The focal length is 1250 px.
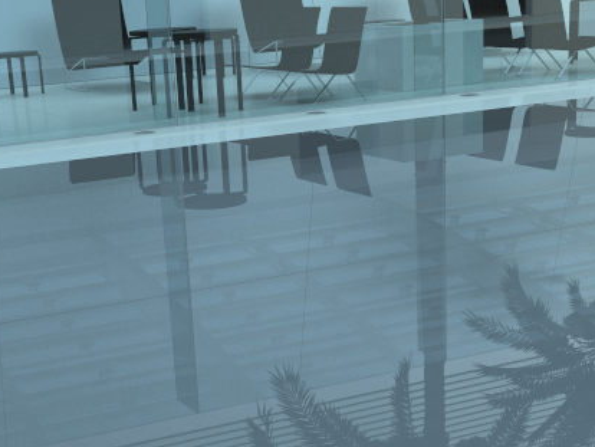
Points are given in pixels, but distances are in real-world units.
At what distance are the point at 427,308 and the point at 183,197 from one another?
10.4 feet

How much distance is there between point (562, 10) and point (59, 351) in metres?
9.53

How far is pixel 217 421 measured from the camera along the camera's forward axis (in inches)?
153

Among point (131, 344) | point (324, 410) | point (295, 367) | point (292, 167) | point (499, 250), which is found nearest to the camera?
point (324, 410)

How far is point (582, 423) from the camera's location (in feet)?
12.3

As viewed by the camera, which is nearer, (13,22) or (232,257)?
(232,257)

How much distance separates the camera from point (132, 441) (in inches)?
147

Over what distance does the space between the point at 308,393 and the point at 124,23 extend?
743 cm

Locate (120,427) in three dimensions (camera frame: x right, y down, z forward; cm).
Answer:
(-56, 64, 387)

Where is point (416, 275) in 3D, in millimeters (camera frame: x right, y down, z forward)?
(529, 236, 5658)

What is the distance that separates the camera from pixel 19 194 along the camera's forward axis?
8.43 m

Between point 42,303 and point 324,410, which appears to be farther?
point 42,303

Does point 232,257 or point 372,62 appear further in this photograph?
point 372,62

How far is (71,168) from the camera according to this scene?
31.1ft

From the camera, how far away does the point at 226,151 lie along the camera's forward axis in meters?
9.94

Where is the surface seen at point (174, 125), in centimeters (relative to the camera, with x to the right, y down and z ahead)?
(-110, -86, 1139)

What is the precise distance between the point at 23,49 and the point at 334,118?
9.18 ft

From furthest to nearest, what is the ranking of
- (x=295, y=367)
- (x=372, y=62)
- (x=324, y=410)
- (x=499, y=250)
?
1. (x=372, y=62)
2. (x=499, y=250)
3. (x=295, y=367)
4. (x=324, y=410)

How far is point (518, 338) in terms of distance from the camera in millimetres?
4626

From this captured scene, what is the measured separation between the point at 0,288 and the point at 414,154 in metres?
4.18

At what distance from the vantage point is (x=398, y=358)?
4452 mm

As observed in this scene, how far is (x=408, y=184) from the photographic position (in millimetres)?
8006

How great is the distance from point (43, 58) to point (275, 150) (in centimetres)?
231
